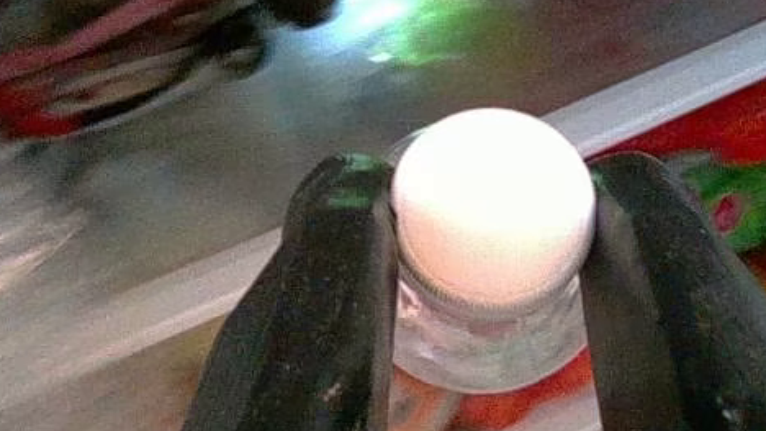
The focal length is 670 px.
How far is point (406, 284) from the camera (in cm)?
9.3
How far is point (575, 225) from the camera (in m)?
0.086
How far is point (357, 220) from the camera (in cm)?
7.7
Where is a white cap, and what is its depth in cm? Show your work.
Location: (493, 189)
Edge pixels: (479, 110), (511, 309)
Apparent size = sqrt((511 - 479)^2 + (309 - 110)^2) = 202 px
True size: about 2.8 cm
Distance from the camera = focal length * true size / apparent size = 670 * 2.8 / 202 = 9.3 cm
